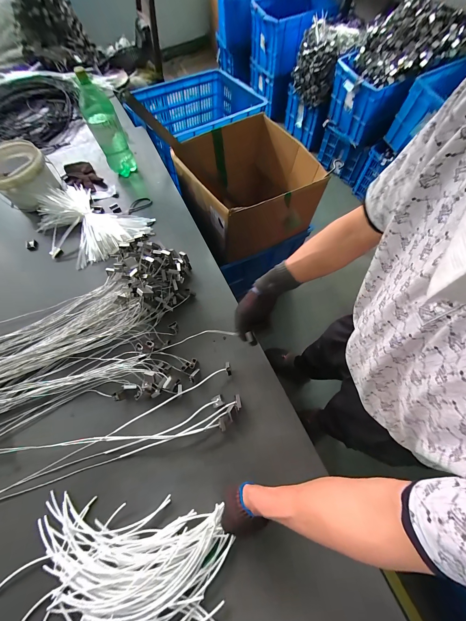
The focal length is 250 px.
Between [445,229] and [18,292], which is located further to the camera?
[18,292]

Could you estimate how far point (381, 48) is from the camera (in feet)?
5.323

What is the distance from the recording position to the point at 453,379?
236 millimetres

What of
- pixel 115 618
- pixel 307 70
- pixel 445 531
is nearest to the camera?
pixel 445 531

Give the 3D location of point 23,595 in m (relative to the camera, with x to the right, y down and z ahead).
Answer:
(-0.457, 0.622, 0.540)

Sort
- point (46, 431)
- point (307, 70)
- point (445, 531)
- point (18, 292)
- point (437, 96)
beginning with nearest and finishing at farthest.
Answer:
point (445, 531), point (46, 431), point (18, 292), point (437, 96), point (307, 70)

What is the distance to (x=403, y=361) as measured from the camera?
0.334 meters

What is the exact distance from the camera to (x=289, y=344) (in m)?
1.389

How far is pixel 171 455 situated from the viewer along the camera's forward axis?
617 mm

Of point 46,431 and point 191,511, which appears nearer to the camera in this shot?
point 191,511

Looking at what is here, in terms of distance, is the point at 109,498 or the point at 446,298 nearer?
the point at 446,298

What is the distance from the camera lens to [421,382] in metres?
0.293

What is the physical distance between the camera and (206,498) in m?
0.579

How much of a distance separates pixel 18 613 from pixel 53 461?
0.285 m

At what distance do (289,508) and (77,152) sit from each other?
158.4cm

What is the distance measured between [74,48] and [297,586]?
9.992 feet

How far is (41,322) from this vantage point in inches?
30.78

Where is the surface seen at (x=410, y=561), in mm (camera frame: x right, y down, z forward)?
(191, 269, 265)

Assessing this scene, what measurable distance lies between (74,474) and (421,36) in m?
2.719

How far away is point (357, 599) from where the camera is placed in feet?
1.761

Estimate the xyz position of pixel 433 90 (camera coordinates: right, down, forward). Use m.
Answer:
(1.109, -1.217, 1.366)

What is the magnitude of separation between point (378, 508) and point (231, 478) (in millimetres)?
360

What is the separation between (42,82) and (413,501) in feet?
7.986
